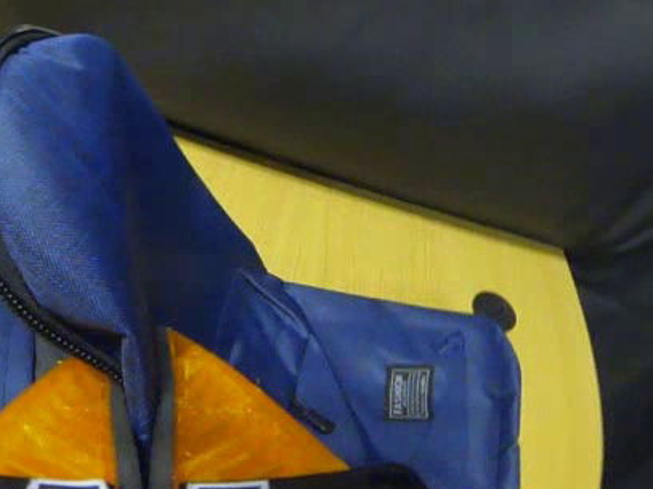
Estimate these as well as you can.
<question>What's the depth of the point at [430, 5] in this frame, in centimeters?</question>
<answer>about 38.0 centimeters</answer>
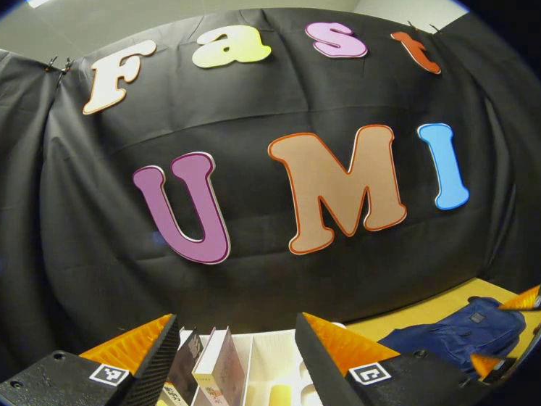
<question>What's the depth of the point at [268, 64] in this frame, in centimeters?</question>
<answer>about 56.9 centimeters</answer>
